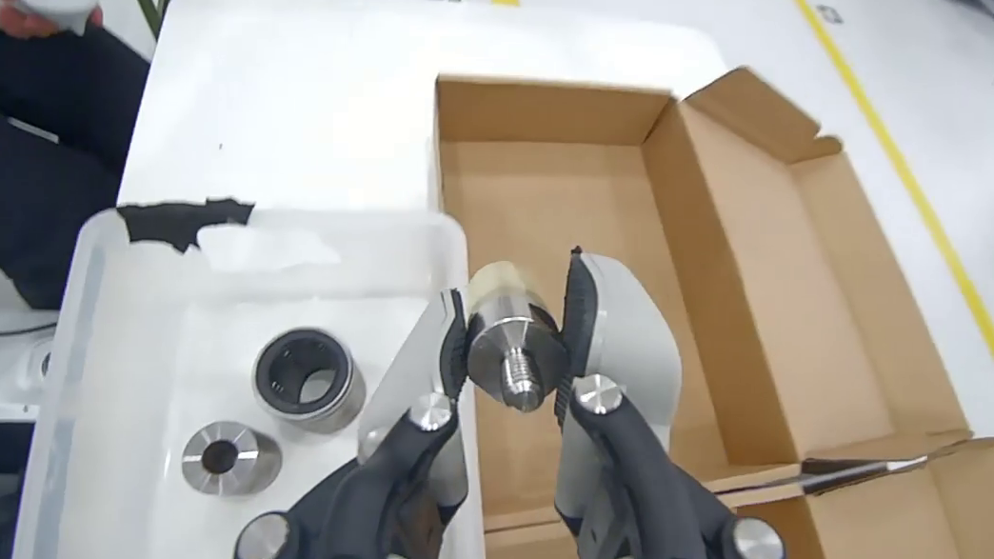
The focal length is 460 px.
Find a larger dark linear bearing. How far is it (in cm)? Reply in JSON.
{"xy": [307, 378], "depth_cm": 27.1}
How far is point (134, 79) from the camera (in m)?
0.521
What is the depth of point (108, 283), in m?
0.235
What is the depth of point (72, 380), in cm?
20.3
